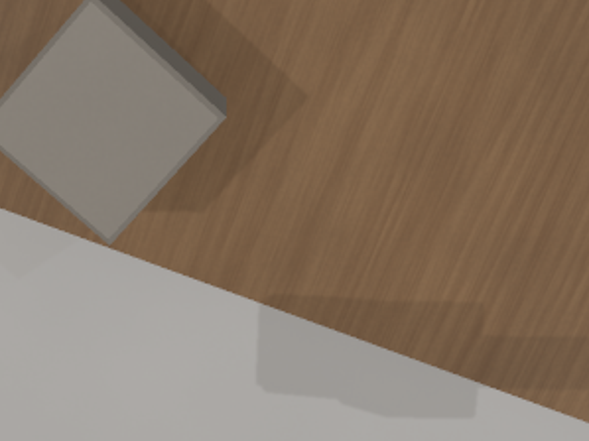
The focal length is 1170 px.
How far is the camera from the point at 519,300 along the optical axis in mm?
235

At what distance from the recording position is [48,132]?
0.19m

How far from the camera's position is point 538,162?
23.0cm

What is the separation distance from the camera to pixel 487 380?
0.784 feet

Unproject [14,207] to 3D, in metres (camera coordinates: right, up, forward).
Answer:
(-0.054, 0.003, 0.225)

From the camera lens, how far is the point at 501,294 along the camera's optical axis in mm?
235

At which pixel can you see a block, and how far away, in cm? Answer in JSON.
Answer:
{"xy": [105, 115], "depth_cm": 19.3}

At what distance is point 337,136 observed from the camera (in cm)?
22.6

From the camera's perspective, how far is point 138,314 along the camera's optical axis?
9.13 inches

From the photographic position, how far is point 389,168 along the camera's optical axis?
0.23 metres
